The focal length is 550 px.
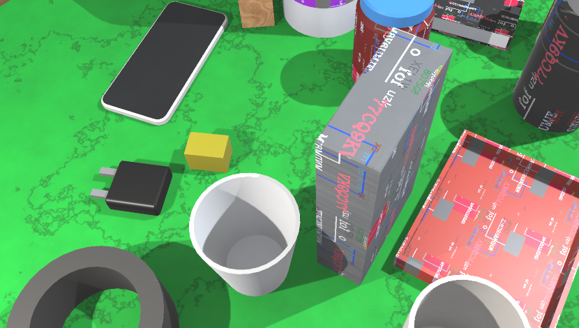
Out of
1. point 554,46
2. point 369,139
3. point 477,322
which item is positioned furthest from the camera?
point 554,46

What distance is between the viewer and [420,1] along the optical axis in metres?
0.44

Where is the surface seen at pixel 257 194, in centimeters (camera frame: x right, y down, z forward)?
(-2.3, 2.2, 41.0)

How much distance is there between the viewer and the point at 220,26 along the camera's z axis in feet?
1.88

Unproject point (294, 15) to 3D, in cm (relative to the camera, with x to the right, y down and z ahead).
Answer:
(0.5, -15.1, 56.0)

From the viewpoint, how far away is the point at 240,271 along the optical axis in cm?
35.8

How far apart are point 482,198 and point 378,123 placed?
0.21 metres

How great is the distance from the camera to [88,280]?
1.367 ft

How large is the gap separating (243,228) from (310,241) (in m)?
0.06

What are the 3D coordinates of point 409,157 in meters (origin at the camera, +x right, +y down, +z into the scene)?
(0.078, -0.004, 0.360)

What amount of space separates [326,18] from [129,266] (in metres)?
0.30

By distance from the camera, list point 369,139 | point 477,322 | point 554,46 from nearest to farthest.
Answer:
1. point 369,139
2. point 477,322
3. point 554,46

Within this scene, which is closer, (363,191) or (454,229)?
(363,191)

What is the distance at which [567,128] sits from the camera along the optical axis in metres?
0.48

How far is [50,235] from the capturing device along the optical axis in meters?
0.47

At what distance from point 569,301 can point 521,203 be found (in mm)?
84

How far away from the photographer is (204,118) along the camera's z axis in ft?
1.72

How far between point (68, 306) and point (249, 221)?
0.15 m

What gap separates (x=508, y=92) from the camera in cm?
52.2

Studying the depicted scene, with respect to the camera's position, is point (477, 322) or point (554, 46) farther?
point (554, 46)

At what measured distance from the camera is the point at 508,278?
1.395 ft

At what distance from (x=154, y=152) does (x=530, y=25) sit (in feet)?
1.30
